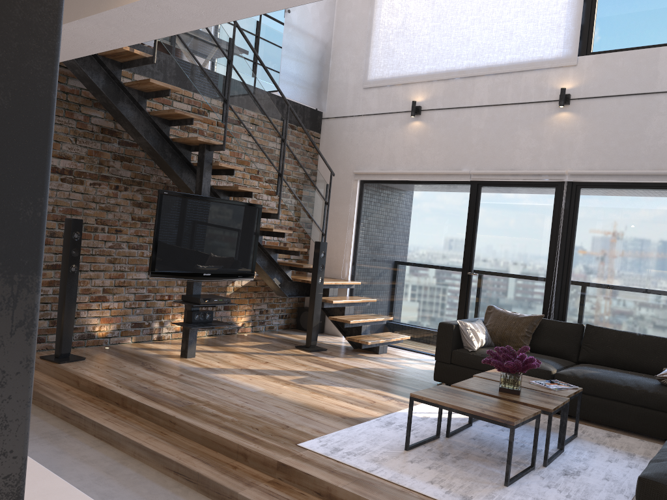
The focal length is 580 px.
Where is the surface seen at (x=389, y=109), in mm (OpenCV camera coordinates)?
(698, -1858, 7160)

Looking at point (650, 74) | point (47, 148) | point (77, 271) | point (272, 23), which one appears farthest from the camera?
point (272, 23)

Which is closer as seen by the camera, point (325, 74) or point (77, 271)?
point (77, 271)

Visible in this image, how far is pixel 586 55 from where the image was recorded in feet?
19.0

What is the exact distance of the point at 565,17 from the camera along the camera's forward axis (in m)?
5.88

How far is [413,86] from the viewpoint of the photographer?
6962mm

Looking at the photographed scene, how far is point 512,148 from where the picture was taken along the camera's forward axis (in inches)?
243

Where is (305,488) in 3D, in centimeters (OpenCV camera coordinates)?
(-15, 120, 302)

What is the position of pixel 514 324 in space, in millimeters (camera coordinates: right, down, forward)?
(1700, 616, 5413)

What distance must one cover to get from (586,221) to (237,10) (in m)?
4.39

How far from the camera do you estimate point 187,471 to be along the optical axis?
10.4ft

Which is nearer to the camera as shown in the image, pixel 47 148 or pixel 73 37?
pixel 47 148

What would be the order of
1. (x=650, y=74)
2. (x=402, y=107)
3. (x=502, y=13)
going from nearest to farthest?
(x=650, y=74)
(x=502, y=13)
(x=402, y=107)

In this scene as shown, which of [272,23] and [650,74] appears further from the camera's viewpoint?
[272,23]

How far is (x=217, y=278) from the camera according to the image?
213 inches

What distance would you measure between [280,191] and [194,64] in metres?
1.49

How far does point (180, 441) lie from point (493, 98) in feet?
15.8

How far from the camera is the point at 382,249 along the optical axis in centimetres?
723

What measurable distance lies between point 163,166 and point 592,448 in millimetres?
4258

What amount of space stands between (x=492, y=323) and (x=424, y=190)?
2.03 m

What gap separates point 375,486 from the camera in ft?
9.64

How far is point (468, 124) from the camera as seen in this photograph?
256 inches

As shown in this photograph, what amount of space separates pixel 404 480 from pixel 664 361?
2.94 metres
